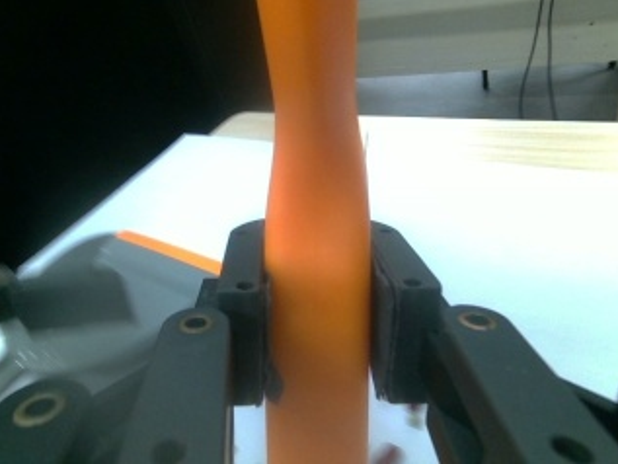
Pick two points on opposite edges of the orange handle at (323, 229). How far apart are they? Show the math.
Physical span ≈ 2.0 cm
Edges: (265, 231), (366, 228)
Span in the image = √((366 − 265)² + (231 − 228)²) = 101 px
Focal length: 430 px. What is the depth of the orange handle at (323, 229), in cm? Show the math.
Distance from the camera = focal length × physical span / span in the image = 430 × 2.0 / 101 = 8.5 cm
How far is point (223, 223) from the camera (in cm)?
40.1
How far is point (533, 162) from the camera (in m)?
0.35
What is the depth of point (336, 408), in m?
0.09
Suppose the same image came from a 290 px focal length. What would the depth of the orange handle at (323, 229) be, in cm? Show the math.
Distance from the camera = focal length × physical span / span in the image = 290 × 2.0 / 101 = 5.7 cm
